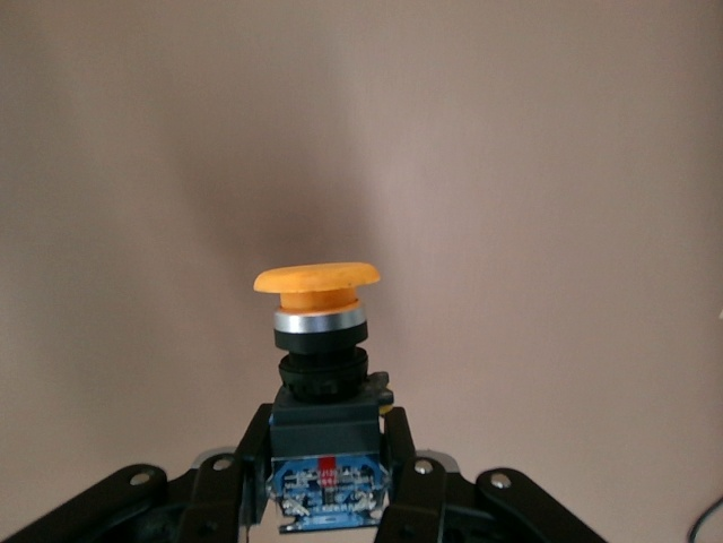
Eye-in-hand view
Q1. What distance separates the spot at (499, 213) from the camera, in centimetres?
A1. Close to 33.7 cm.

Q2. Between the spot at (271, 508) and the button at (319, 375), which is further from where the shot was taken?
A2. I'd go with the spot at (271, 508).

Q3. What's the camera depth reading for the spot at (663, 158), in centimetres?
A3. That's 33.1 cm.

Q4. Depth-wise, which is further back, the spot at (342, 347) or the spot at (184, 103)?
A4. I'd go with the spot at (184, 103).

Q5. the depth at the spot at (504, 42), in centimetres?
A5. Maybe 31.0 cm.

